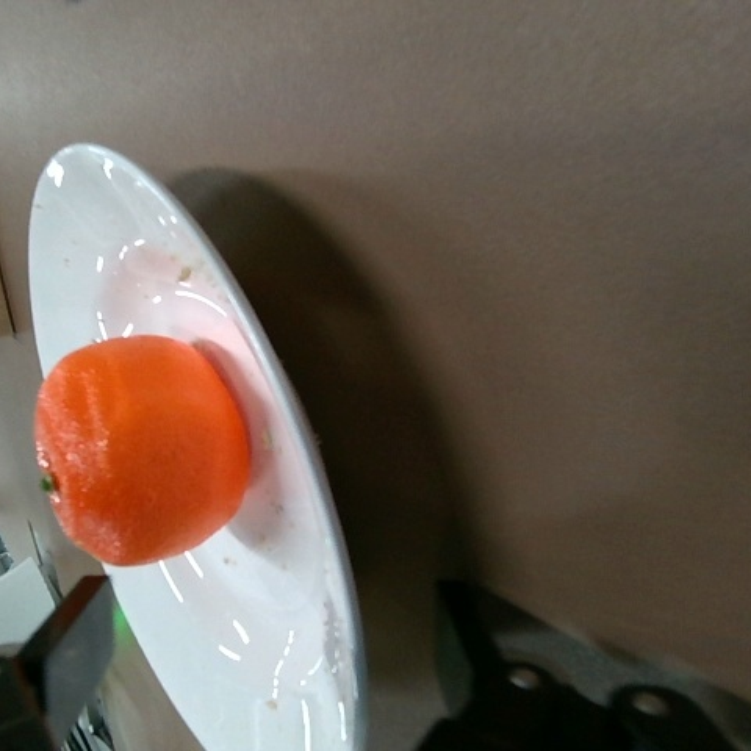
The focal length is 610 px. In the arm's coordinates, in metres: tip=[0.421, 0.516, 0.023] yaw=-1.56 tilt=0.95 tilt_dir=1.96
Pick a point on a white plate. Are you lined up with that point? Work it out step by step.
White plate: pixel (244, 625)
Going straight down, the gripper lands at: (327, 570)
Offset right in the image ≈ -0.040 m
Offset up in the image ≈ -0.050 m
Image right, in the arm's axes = (cos(yaw), sin(yaw)) = (cos(-1.56), sin(-1.56)) = (0.011, -1.000)
Image up, in the arm's axes = (-sin(yaw), cos(yaw)) = (1.000, 0.011)
Move = offset right × image right + offset up × image up = -0.040 × (0.011, -1.000) + (-0.050) × (1.000, 0.011) = (-0.050, 0.039) m
Goal = tip + move = (0.421, 0.516) + (-0.050, 0.039) = (0.371, 0.555) m
Distance to move = √((-0.050)² + 0.039²) = 0.063 m
Lined up (within 0.02 m)? 0.063 ≥ 0.02, so no
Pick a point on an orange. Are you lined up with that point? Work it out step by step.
Orange: pixel (141, 431)
Going straight down, the gripper lands at: (327, 570)
Offset right in the image ≈ -0.037 m
Offset up in the image ≈ 0.042 m
Image right, in the arm's axes = (cos(yaw), sin(yaw)) = (cos(-1.56), sin(-1.56)) = (0.011, -1.000)
Image up, in the arm's axes = (-sin(yaw), cos(yaw)) = (1.000, 0.011)
Move = offset right × image right + offset up × image up = -0.037 × (0.011, -1.000) + 0.042 × (1.000, 0.011) = (0.042, 0.037) m
Goal = tip + move = (0.421, 0.516) + (0.042, 0.037) = (0.463, 0.553) m
Distance to move = √(0.042² + 0.037²) = 0.056 m
Lined up (within 0.02 m)? 0.056 ≥ 0.02, so no
